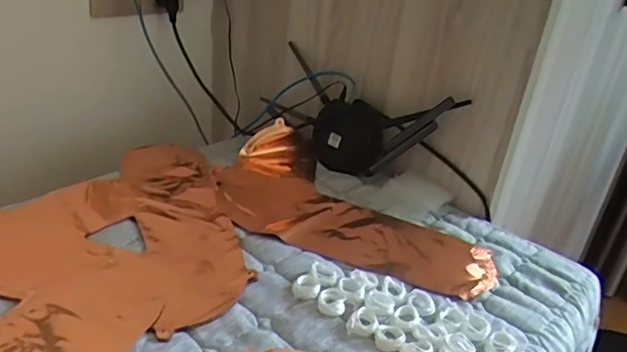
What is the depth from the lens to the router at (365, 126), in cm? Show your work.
Edges: (288, 41), (471, 102)
Actual size parallel to the image plane ≈ 29.7 cm
Size in the image = √((471 - 288)² + (102 - 41)²) = 193 px
Focal length ≈ 530 px
Distance = focal length · actual size / size in the image = 530 · 29.7 / 193 = 81.6 cm
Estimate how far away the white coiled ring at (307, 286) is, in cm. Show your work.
Edges: (291, 286), (320, 286)
Actual size parallel to the image plane ≈ 3.1 cm
Size in the image = 320 - 291 = 29 px
Distance = focal length · actual size / size in the image = 530 · 3.1 / 29 = 56.7 cm
